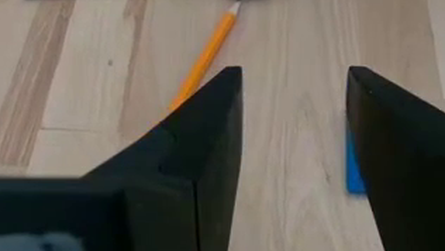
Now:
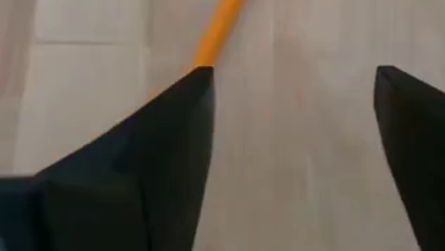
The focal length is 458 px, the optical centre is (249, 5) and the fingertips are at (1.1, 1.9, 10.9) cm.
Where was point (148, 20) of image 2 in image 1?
[121, 116]
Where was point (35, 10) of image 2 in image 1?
[45, 107]
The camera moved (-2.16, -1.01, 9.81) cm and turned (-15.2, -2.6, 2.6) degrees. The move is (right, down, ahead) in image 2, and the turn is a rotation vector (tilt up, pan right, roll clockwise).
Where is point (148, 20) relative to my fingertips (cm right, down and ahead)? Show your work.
Match in image 1: (121, 116)
Lens distortion: small
With the camera's turn undone = (121, 116) rotated by (15.2, 2.6, -2.6) degrees = (149, -3)
Disparity in y = -3 - 20 = -23 px
Pixels from centre = -3 - 5 = -8 px
Depth = (focal length * move down - pixels from centre * move ahead) / disparity = (458 * (-1.01) - (-8) * 9.81) / (-23) = (-462.58 - (-78.48)) / (-23) = -384.1 / (-23) = 16.7 cm
Right of the camera = (x - centre x) * depth / focal length = (148 - 249) * 16.7 / 458 = -3.7 cm
Down from the camera = (y - centre y) * depth / focal length = (20 - 5) * 16.7 / 458 = 0.5 cm
From the fingertips = (right, down, depth) - fingertips = (-3.7, 0.5, 16.7) - (1.1, 1.9, 10.9) = (-4.8, -1.4, 5.8) cm
Is that point where the fingertips would close? no
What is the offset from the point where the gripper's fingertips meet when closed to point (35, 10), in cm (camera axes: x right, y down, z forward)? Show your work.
Match in image 1: (45, 107)
Lens distortion: small
With the camera's turn undone = (45, 107) rotated by (15.2, 2.6, -2.6) degrees = (76, -9)
Disparity in x = 76 - 35 = 41 px
Pixels from centre = 76 - 249 = -173 px
Depth = (focal length * move right - pixels from centre * move ahead) / disparity = (458 * (-2.16) - (-173) * 9.81) / 41 = (-989.28 - (-1697.13)) / 41 = 707.85 / 41 = 17.3 cm
Right of the camera = (x - centre x) * depth / focal length = (35 - 249) * 17.3 / 458 = -8.1 cm
Down from the camera = (y - centre y) * depth / focal length = (10 - 5) * 17.3 / 458 = 0.2 cm
From the fingertips = (right, down, depth) - fingertips = (-8.1, 0.2, 17.3) - (1.1, 1.9, 10.9) = (-9.2, -1.7, 6.4) cm
Is that point where the fingertips would close? no
